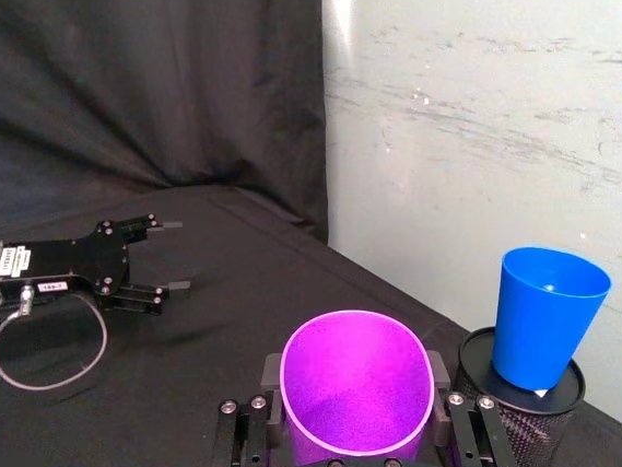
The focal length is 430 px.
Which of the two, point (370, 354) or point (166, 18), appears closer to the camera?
point (370, 354)

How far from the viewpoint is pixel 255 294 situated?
0.54 m

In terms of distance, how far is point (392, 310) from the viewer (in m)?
0.52

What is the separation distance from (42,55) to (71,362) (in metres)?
0.47

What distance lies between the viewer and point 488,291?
776 mm

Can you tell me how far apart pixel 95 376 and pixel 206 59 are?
0.55 metres

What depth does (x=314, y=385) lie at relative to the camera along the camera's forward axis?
0.536ft

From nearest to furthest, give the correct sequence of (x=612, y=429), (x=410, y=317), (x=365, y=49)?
(x=612, y=429) → (x=410, y=317) → (x=365, y=49)

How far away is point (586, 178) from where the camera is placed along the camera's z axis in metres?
0.59

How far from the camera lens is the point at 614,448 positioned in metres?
0.35

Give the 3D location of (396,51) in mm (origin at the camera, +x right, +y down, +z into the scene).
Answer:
(162, -344, 807)

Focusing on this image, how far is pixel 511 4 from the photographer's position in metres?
0.61

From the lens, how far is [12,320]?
1.597 ft

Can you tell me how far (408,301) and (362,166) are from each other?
19.59 inches

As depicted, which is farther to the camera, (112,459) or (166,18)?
(166,18)

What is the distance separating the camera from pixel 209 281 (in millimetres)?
568

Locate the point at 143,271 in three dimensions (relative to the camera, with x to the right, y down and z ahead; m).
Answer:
(-0.226, 0.052, 0.586)

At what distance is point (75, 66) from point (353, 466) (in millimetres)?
745

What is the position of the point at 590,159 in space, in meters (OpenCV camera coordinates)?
(0.385, -0.102, 0.577)

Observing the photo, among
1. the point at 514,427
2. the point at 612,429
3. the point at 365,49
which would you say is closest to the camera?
the point at 514,427

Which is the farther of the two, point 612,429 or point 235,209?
point 235,209

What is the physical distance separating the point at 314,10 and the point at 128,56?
0.36 m

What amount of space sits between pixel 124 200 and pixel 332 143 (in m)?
0.49
